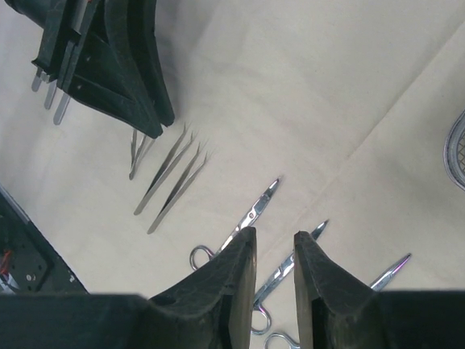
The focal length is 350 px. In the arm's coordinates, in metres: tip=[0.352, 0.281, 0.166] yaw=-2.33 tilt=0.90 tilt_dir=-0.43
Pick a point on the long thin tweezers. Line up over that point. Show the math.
Long thin tweezers: at (183, 184)
Spot straight below the gripper: (345, 211)
Gap right in the picture ≈ -0.163 m
Gap up in the picture ≈ 0.022 m
Picture right, in the arm's axes = (cos(yaw), sin(yaw)) = (cos(-2.33), sin(-2.33)) = (-0.688, -0.725)
Picture up, in the arm's axes = (-sin(yaw), cos(yaw)) = (0.725, -0.688)
Move = gap right * picture right + gap up * picture up = -0.163 * (-0.688, -0.725) + 0.022 * (0.725, -0.688) = (0.128, 0.103) m
Target = tip + move = (0.352, 0.281) + (0.128, 0.103) = (0.480, 0.384) m
Length of the move = sqrt(0.128^2 + 0.103^2) = 0.164 m
Lined up before the move (within 0.02 m)? 0.164 >= 0.02, so no
